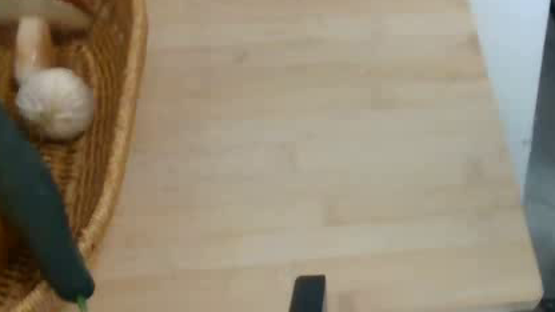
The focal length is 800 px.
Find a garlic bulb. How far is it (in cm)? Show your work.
Pixel: (55, 102)
Edges: (33, 127), (81, 79)
Size in pixels = √((81 - 33)² + (127 - 79)²) = 68 px
Real size ≈ 4.5 cm
Distance from the camera = focal length · real size / size in pixels = 800 · 4.5 / 68 = 52.9 cm
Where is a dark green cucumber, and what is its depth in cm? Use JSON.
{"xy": [11, 168], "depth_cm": 47.4}
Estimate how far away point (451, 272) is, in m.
0.552
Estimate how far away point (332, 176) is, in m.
0.583
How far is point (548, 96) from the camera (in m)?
1.735
